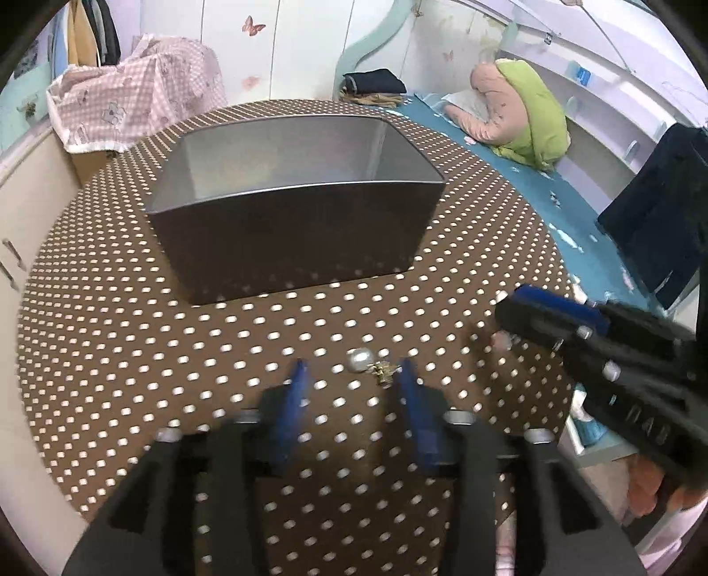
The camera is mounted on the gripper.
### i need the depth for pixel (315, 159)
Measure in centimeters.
It's 18.9 cm away.

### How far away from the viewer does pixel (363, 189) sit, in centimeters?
The camera is 11.6 cm from pixel (363, 189).

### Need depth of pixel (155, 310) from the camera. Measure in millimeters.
Depth: 136 mm.

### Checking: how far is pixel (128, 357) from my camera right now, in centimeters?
The depth is 11.6 cm.

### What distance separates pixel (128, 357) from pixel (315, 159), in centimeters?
Somewhere around 18.7 cm.

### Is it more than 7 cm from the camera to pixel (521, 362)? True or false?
true

